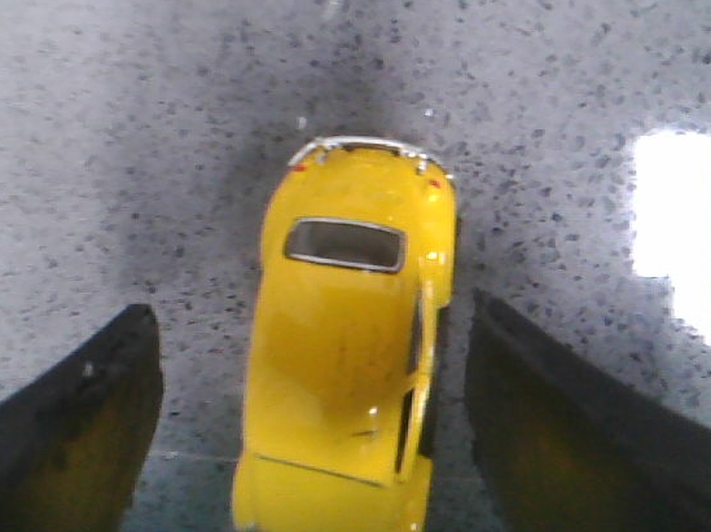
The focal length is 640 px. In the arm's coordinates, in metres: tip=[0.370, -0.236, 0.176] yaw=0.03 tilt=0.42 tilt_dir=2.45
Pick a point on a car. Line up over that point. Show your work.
Car: at (360, 221)
Spot straight below the gripper: (327, 352)
Error right in the image ≈ 0.004 m
Error up in the image ≈ 0.026 m
Image right, in the arm's axes = (cos(yaw), sin(yaw)) = (cos(0.03), sin(0.03)) = (1.000, 0.030)
Image up, in the arm's axes = (-sin(yaw), cos(yaw)) = (-0.030, 1.000)
Move = error right × image right + error up × image up = 0.004 × (1.000, 0.030) + 0.026 × (-0.030, 1.000) = (0.003, 0.026) m
Goal = tip + move = (0.370, -0.236) + (0.003, 0.026) = (0.373, -0.210) m
Length of the move = √(0.003² + 0.026²) = 0.026 m
Lined up before moving (within 0.02 m)? 0.026 ≥ 0.02, so no
